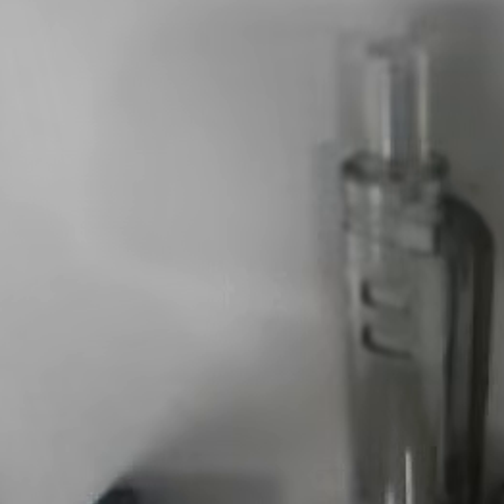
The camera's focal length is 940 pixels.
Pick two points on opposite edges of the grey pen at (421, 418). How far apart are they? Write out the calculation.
Physical size ≈ 1.5 cm
Endpoints: (350, 421), (481, 417)
Size in pixels = √((481 − 350)² + (421 − 417)²) = 131 px
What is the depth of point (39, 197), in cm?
10.0
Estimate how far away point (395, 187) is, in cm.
9.2
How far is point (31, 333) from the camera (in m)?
0.11
